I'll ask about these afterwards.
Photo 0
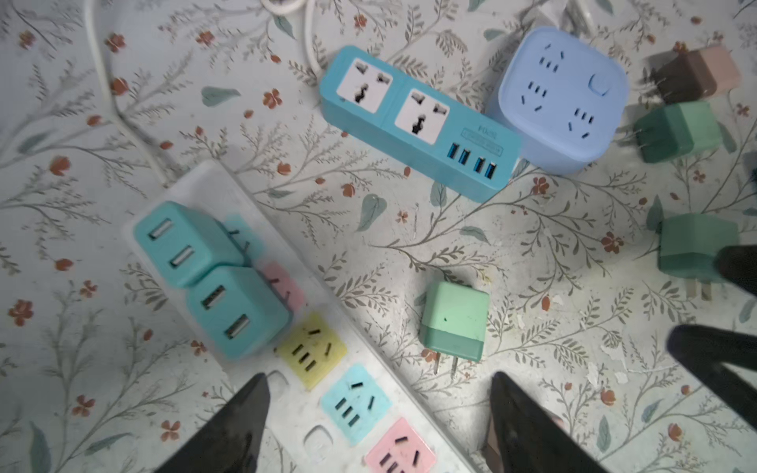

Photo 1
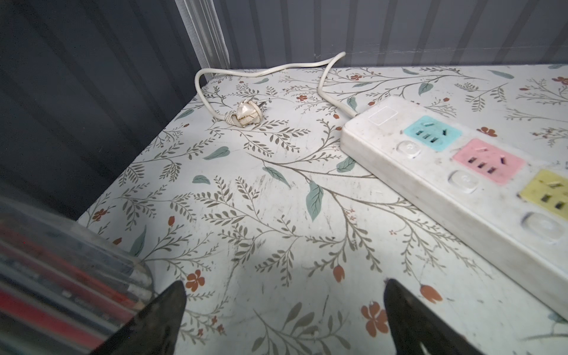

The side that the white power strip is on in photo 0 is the left.
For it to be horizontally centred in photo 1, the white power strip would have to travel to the left.
